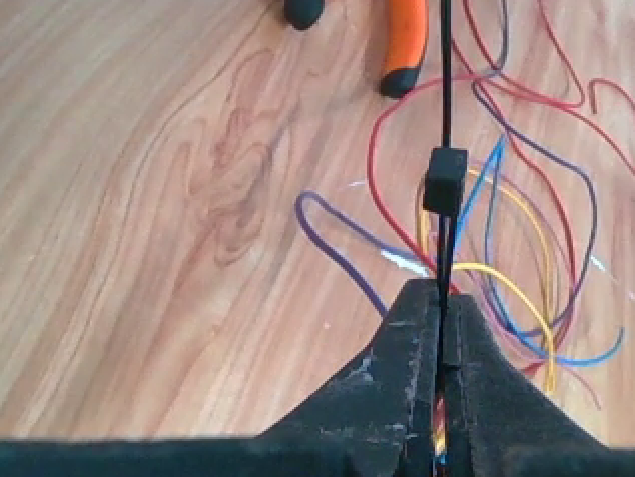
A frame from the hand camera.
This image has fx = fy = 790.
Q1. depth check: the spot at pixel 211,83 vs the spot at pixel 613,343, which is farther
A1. The spot at pixel 613,343

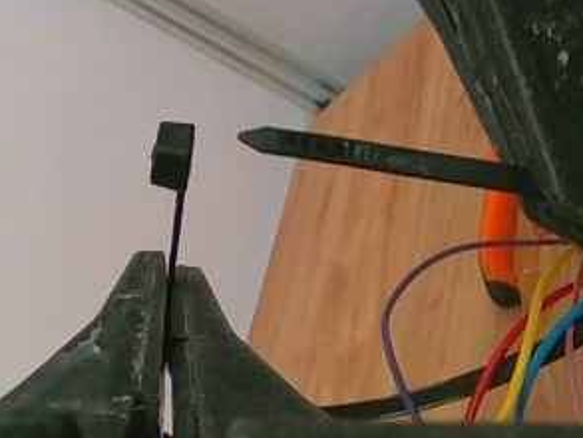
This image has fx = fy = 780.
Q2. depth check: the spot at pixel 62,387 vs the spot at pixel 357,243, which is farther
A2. The spot at pixel 357,243

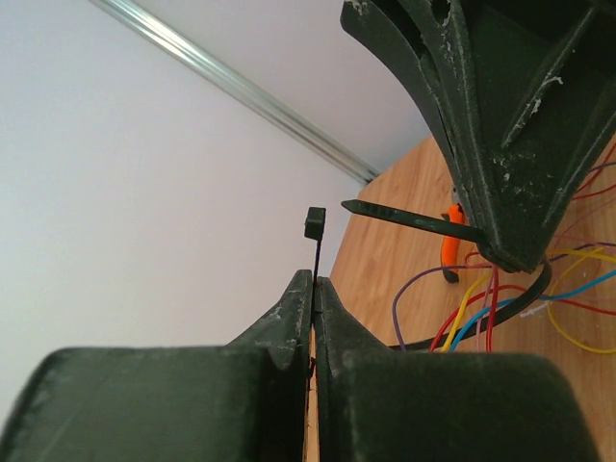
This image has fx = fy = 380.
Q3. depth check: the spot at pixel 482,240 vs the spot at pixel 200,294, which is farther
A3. The spot at pixel 200,294

